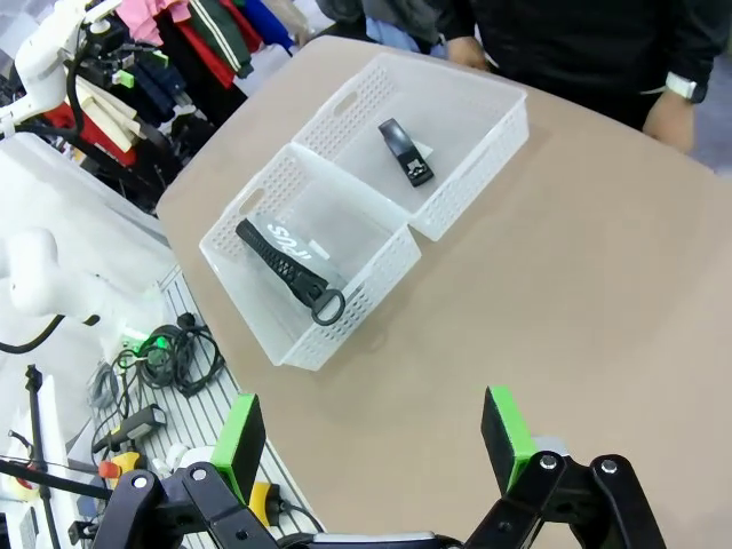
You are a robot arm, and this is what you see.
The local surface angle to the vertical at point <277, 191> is 8°.
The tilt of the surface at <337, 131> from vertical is 8°.
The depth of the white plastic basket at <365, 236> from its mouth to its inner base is 7cm.
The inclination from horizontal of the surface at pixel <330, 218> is 1°.
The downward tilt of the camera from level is 51°.
